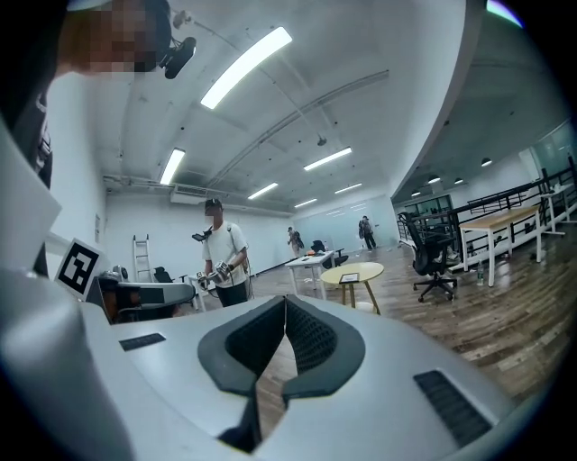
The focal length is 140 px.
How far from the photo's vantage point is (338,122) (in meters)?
2.78

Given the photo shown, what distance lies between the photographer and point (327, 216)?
663.1 cm

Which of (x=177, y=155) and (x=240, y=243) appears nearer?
(x=240, y=243)

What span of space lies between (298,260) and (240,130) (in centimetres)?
288.1

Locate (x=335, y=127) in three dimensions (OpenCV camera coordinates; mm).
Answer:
(1304, -2650, 2982)

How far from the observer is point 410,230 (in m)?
1.56

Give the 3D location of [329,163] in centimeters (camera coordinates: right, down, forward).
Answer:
(168.1, -252.0, 485.7)

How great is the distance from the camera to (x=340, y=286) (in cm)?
262.8

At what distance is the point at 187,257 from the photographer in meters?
3.63

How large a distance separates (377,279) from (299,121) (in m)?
3.86

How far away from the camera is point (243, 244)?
1312 mm

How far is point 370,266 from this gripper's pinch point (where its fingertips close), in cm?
144.2

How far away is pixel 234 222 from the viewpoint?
5.34 metres

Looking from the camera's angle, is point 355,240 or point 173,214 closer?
point 173,214

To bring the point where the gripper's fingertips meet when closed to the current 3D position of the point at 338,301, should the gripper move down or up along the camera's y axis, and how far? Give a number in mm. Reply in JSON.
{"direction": "down", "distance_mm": 1175}

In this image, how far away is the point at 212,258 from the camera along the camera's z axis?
1350mm

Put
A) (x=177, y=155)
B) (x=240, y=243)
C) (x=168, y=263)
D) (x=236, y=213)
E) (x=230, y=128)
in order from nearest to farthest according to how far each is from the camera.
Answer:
(x=240, y=243) < (x=177, y=155) < (x=230, y=128) < (x=168, y=263) < (x=236, y=213)

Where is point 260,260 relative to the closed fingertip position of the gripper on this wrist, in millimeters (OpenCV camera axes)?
(-1136, 1371, 5788)

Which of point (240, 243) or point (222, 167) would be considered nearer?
point (240, 243)

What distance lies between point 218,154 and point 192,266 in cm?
332.4

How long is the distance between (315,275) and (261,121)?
4214 mm

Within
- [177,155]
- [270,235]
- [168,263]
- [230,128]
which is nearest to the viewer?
[177,155]

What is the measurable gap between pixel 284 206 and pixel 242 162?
4.20m

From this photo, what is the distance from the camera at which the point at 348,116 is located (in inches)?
102.37

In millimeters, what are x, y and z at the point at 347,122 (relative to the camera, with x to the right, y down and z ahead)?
(1579, -2716, 2819)

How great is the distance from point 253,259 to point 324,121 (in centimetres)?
539.7

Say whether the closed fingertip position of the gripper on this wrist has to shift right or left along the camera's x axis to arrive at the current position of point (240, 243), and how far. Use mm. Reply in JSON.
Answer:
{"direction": "left", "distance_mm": 442}
